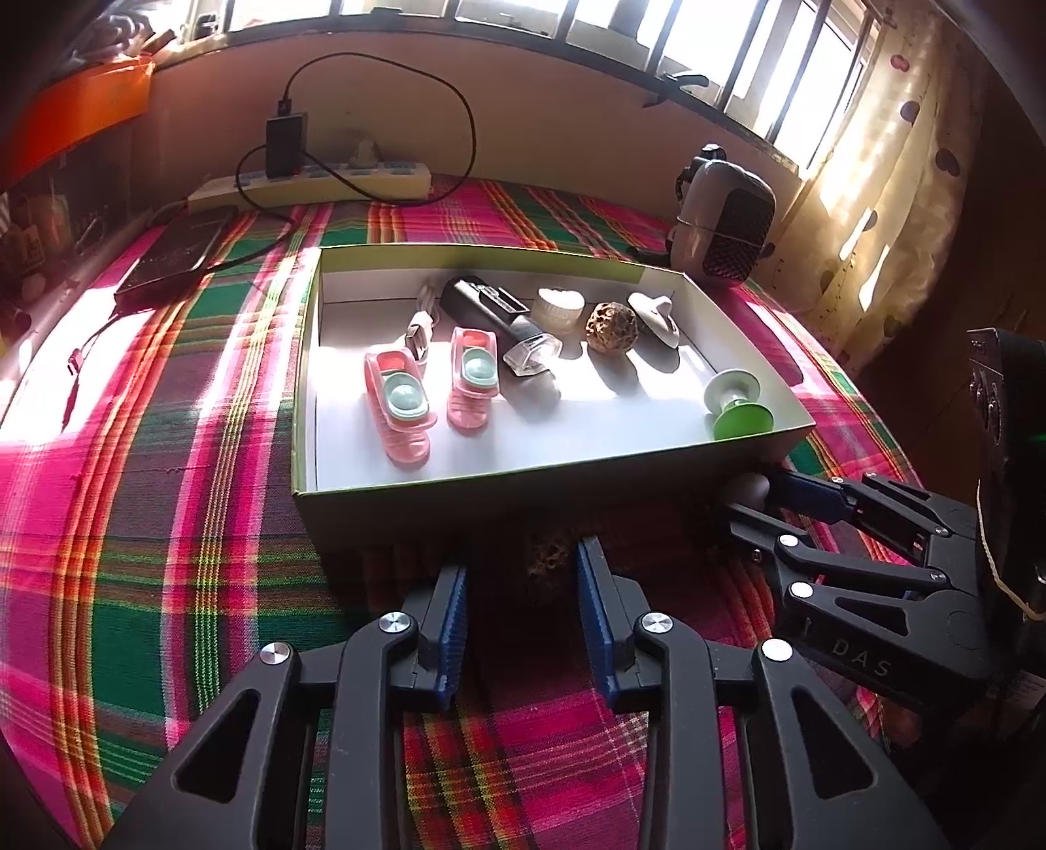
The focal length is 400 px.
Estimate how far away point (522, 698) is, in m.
0.10
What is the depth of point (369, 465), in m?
0.14
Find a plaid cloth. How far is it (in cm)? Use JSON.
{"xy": [197, 441], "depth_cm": 12.5}
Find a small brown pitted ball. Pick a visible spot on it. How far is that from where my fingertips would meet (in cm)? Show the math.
Where the fingertips would meet: pixel (522, 548), depth ≈ 13.1 cm
Small brown pitted ball: pixel (612, 329), depth ≈ 20.3 cm
Ahead = object depth - fingertip depth = 20.3 - 13.1 = 7.2 cm
Right of the fingertips ≈ 4.7 cm
Down from the fingertips ≈ -9.5 cm
Straight-line distance = √(ahead² + right² + down²) = √(7.2² + 4.7² + (-9.5)²) = 12.8 cm
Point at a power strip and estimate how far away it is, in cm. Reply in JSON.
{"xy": [397, 181], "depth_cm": 31.3}
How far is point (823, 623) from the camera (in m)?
0.08
